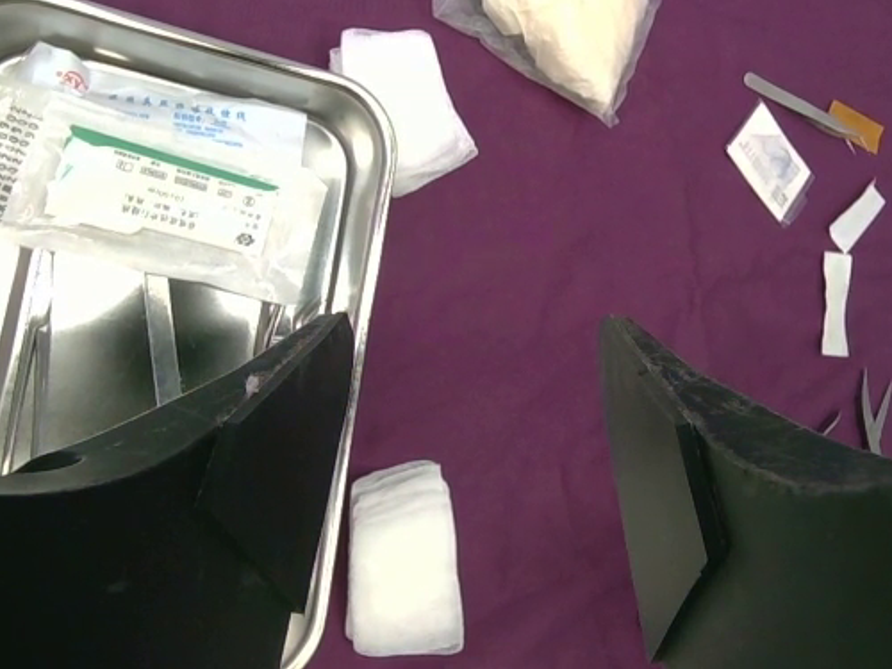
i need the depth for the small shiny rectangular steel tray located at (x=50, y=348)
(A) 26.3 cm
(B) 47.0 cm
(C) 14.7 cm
A
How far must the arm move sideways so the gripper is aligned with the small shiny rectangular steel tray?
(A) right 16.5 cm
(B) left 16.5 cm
B
